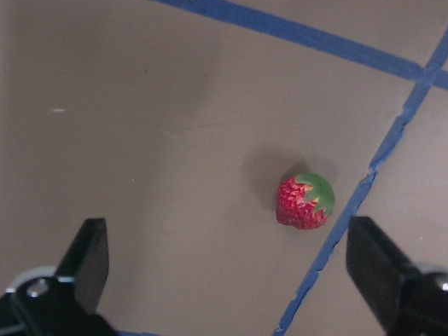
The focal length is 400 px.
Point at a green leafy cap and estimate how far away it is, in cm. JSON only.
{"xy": [322, 191], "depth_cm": 22.1}
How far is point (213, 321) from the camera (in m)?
0.290
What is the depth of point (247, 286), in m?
0.277
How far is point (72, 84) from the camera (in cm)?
20.3
